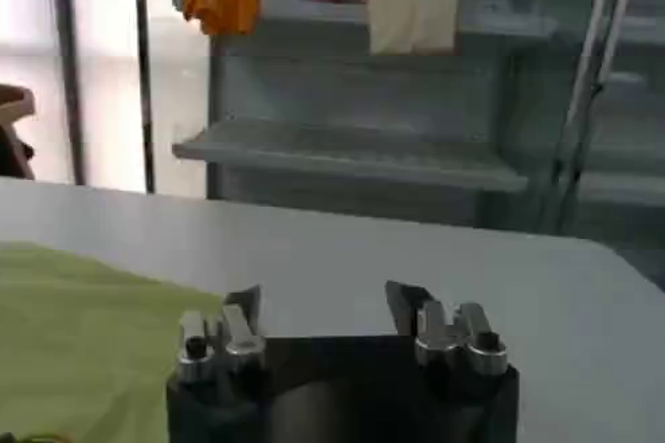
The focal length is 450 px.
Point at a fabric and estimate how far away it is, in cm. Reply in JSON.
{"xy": [411, 6], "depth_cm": 100.3}
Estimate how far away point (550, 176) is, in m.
1.032
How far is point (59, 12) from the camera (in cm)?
170.8
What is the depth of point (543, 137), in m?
1.183
